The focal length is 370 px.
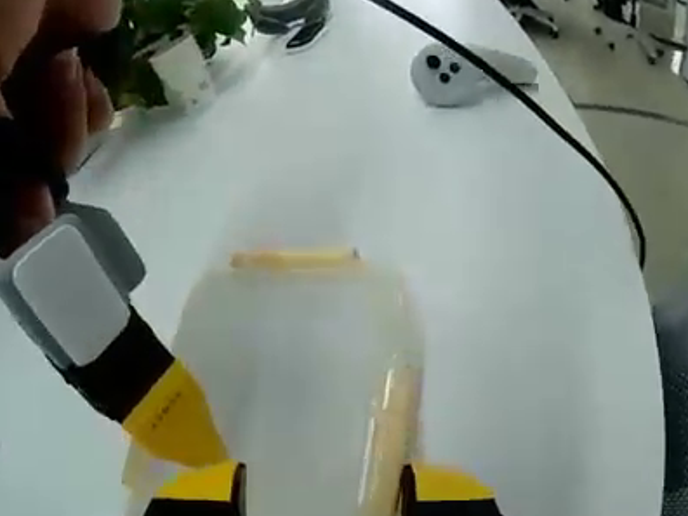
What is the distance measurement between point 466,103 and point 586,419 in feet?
0.99

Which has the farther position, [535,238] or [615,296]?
[535,238]

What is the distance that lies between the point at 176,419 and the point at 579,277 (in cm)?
22.9

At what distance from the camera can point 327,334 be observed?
0.733 feet

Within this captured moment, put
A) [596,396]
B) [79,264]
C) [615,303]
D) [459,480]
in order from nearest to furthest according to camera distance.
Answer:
1. [79,264]
2. [459,480]
3. [596,396]
4. [615,303]

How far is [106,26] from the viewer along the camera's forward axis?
9.1 centimetres

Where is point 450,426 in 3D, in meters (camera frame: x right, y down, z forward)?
(0.056, 0.086, 0.171)

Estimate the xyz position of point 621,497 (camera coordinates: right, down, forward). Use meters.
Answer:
(0.146, 0.118, 0.118)

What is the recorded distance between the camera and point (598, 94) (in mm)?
1499

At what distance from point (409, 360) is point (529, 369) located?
6.9 centimetres

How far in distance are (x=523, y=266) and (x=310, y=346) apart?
14.5cm

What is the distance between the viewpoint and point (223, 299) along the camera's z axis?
0.26 meters

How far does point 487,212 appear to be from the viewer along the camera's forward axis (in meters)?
0.25

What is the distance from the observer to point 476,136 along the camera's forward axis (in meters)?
0.30

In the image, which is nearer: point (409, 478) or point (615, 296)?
point (409, 478)

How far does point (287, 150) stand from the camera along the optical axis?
0.36m

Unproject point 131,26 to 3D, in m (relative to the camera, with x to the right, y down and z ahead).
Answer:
(-0.297, -0.341, 0.384)

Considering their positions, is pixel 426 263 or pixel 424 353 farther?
pixel 426 263

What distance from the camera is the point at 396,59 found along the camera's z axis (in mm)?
429

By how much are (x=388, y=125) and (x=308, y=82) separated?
17.5 cm

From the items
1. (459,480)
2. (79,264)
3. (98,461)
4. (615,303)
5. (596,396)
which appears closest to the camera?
(79,264)

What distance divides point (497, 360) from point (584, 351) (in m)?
0.05

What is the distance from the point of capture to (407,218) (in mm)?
262
